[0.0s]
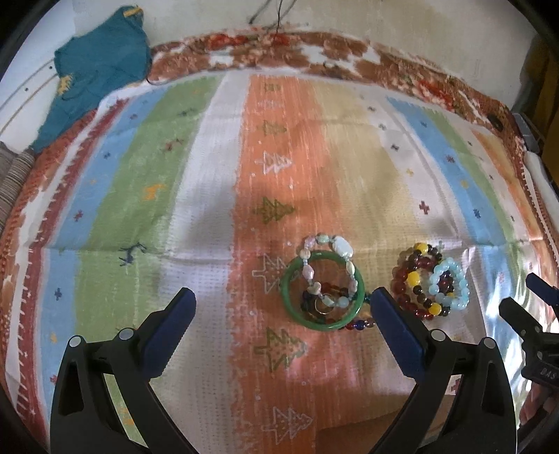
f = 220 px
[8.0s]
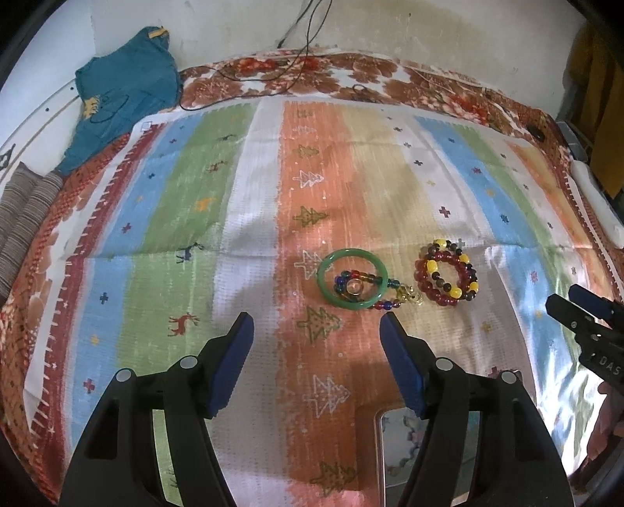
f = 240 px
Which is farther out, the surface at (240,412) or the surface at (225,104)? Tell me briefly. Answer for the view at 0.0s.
Looks like the surface at (225,104).
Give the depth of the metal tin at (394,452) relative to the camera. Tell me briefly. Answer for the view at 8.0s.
That's 0.154 metres.
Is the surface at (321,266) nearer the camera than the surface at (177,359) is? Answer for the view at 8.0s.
no
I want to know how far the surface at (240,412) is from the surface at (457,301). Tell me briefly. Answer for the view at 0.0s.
That's roughly 0.239 metres.
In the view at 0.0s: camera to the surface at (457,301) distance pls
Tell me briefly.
0.168 metres from the camera.
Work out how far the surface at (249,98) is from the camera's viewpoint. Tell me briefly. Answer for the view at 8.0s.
Looks like 0.482 metres.
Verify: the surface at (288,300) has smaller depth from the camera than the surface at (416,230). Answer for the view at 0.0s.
yes
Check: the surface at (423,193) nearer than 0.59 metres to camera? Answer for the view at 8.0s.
yes
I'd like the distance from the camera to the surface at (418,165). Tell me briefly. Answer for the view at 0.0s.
It's 0.278 metres away.
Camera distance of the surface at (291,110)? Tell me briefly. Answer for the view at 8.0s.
The depth is 0.439 metres.
